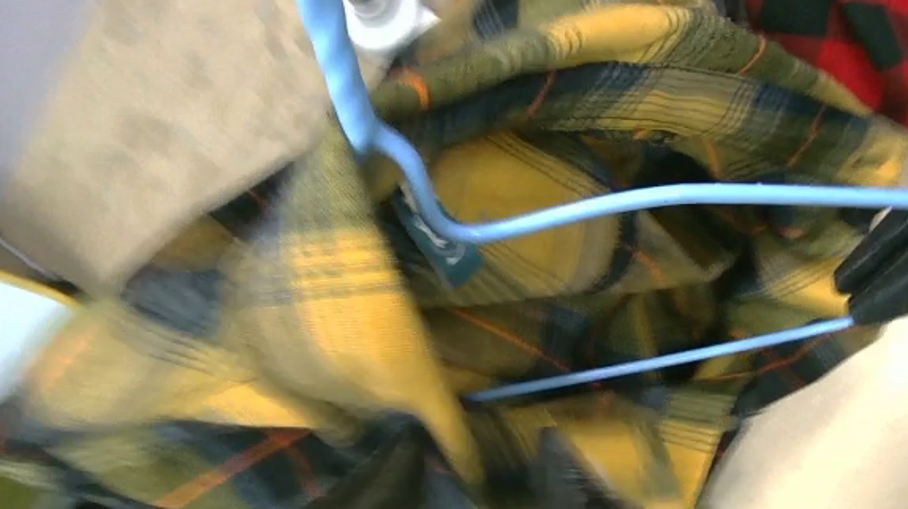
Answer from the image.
the blue tag sideways distance from gripper (millimetres):
8 left
forward end effector travel left to the blue tag (millimetres):
52
